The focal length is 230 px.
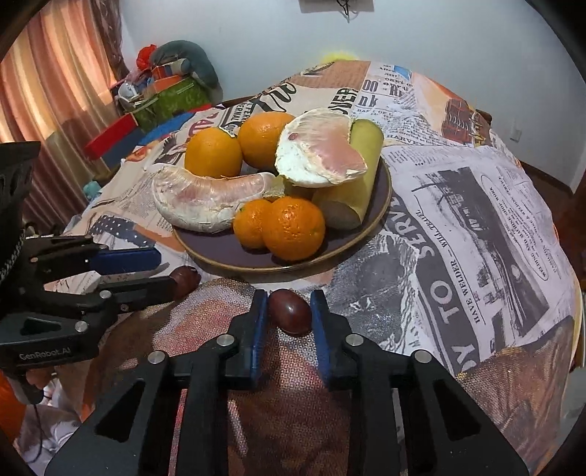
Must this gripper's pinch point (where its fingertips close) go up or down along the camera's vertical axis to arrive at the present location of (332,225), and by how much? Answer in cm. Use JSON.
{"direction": "up", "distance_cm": 4.8}

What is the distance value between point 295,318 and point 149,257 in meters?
0.119

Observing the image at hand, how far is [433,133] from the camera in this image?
23.9 cm

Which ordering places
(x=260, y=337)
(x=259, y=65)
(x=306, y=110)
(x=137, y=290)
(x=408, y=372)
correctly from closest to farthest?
(x=408, y=372)
(x=260, y=337)
(x=137, y=290)
(x=306, y=110)
(x=259, y=65)

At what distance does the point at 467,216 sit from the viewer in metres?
0.142

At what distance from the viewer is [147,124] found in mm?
1251

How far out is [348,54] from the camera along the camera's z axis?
939 mm

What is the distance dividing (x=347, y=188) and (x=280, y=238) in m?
0.048

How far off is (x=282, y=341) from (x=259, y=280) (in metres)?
0.043

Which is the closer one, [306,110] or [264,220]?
[264,220]

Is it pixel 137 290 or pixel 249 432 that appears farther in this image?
pixel 137 290

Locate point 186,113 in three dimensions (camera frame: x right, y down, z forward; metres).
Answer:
(-0.493, -0.639, 0.906)

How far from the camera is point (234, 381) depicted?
64 millimetres

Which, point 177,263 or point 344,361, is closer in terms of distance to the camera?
point 344,361

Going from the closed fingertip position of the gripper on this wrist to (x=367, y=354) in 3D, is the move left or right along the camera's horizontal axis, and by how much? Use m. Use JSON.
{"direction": "right", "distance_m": 0.027}

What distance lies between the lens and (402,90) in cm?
35.4

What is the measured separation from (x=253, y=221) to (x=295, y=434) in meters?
0.122

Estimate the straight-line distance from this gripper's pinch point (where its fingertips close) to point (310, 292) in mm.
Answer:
15

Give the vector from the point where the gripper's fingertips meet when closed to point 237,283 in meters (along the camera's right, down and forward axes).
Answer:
(-0.032, -0.010, 0.012)

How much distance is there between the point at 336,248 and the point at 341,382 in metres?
0.081

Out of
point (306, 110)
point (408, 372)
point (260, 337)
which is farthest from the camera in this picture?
point (306, 110)

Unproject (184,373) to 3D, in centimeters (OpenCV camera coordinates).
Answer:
(-3.5, 4.4, 6.2)

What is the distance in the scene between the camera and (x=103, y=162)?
0.742m

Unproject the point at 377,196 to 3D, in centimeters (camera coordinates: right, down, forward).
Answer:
(6.6, -3.3, 15.3)

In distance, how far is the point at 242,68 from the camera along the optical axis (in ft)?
3.929

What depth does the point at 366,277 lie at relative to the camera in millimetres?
127

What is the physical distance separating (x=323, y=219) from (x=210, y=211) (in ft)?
0.284
